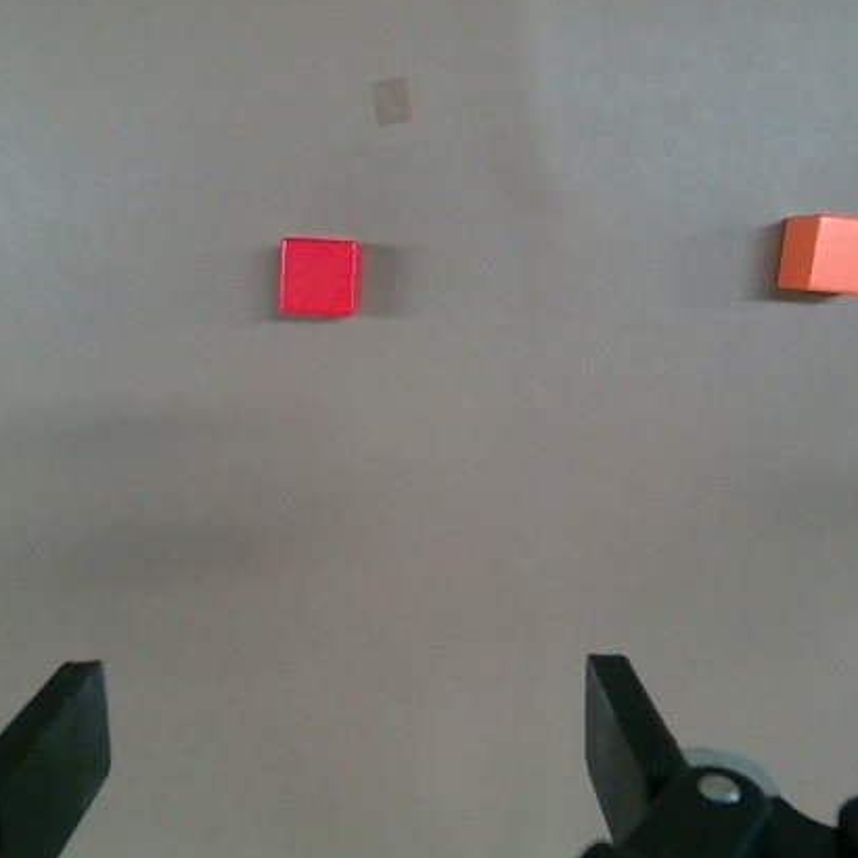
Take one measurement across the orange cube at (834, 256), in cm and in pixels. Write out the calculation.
Actual size ~ 5.1 cm
Opposite edges: (831, 293), (838, 214)
Size in pixels = sqrt((838 - 831)**2 + (293 - 214)**2) = 79 px
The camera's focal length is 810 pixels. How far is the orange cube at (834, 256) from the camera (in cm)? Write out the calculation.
Distance from the camera = focal length * actual size / size in pixels = 810 * 5.1 / 79 = 52.3 cm
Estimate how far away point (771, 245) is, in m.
0.562
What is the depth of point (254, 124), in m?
0.557
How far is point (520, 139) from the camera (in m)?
0.555
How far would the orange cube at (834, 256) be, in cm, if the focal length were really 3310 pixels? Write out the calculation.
Distance from the camera = focal length * actual size / size in pixels = 3310 * 5.1 / 79 = 213.7 cm
